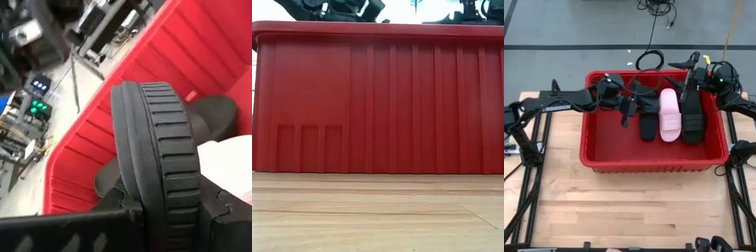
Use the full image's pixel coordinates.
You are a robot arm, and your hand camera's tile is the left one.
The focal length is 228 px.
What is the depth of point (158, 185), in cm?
7.0
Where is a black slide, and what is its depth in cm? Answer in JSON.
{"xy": [156, 140], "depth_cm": 7.6}
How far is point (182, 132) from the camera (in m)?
0.077
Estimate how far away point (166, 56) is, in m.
0.360
